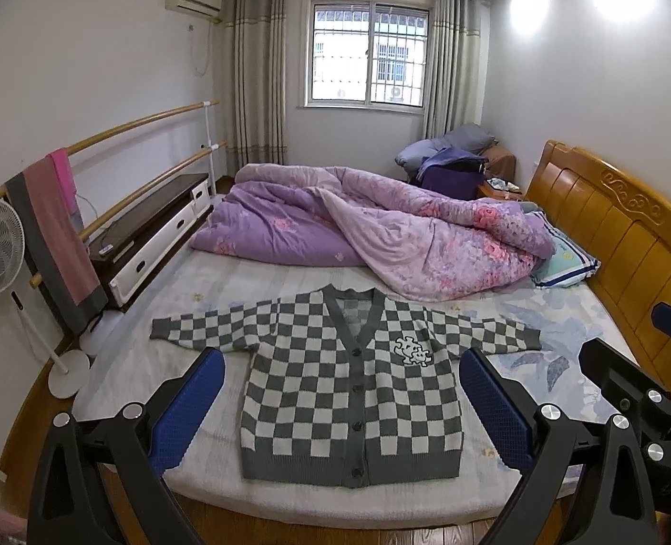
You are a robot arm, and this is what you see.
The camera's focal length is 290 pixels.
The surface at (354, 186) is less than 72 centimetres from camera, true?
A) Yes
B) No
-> B
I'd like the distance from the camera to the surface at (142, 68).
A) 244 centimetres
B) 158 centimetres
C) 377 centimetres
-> B
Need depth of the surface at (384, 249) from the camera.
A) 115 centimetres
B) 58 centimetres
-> A
